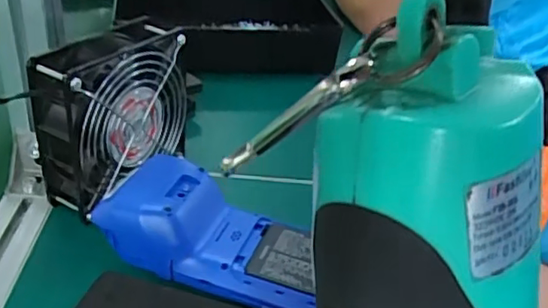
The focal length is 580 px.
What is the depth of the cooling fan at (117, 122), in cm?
43.6
